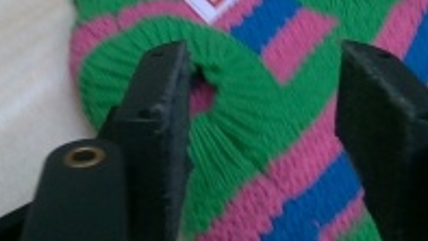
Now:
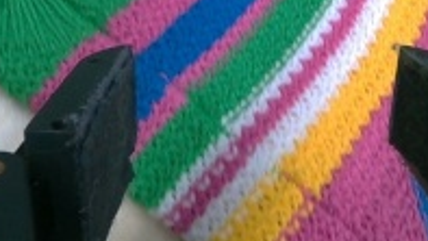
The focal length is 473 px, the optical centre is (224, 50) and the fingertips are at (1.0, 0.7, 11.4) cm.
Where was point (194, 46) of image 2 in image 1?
[343, 195]
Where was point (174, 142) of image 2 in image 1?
out of view
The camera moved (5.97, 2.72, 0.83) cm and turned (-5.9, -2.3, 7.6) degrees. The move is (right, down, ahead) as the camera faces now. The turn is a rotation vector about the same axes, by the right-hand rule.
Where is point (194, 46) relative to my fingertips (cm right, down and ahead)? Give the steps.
Same point in image 1: (343, 195)
Lens distortion: small
Corrected for the turn = (343, 195) rotated by (5.9, 2.3, -7.6) degrees = (375, 127)
Shift in x = 375 - 194 = 181 px
Pixels from centre = 375 - 224 = 151 px
Depth = (focal length * move right - pixels from centre * move ahead) / shift = (473 * 5.97 - 151 * 0.83) / 181 = (2823.81 - 125.33) / 181 = 2698.48 / 181 = 14.9 cm
Right of the camera = (x - centre x) * depth / focal length = (194 - 224) * 14.9 / 473 = -0.9 cm
Down from the camera = (y - centre y) * depth / focal length = (46 - 50) * 14.9 / 473 = -0.1 cm
From the fingertips = (right, down, depth) - fingertips = (-0.9, -0.1, 14.9) - (1.0, 0.7, 11.4) = (-1.9, -0.8, 3.5) cm
Would the fingertips close on that exact spot? no
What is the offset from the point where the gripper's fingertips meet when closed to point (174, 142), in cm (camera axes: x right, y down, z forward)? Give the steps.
Same point in image 1: out of view, so can't triangulate
Estimated depth: about 13.8 cm
Right of the camera = (x - centre x) * depth / focal length = (174 - 224) * 13.8 / 473 = -1.5 cm
Down from the camera = (y - centre y) * depth / focal length = (142 - 50) * 13.8 / 473 = 2.7 cm
From the fingertips = (right, down, depth) - fingertips = (-1.5, 2.7, 13.8) - (1.0, 0.7, 11.4) = (-2.5, 2.0, 2.4) cm
Would the fingertips close on that exact spot? no
